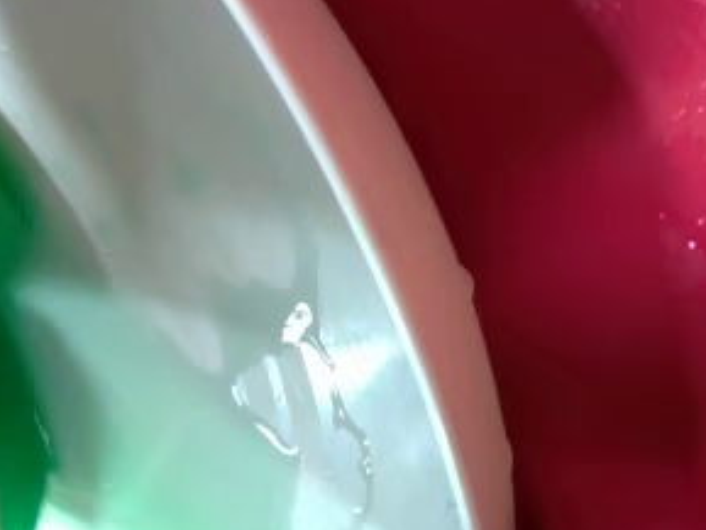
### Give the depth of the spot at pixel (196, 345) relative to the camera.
Approximately 10.7 centimetres

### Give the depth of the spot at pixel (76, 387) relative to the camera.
Approximately 12.8 centimetres

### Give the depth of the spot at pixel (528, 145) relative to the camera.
Approximately 7.4 centimetres

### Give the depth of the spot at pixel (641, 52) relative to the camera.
Approximately 6.4 centimetres

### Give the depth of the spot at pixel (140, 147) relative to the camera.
Approximately 9.8 centimetres

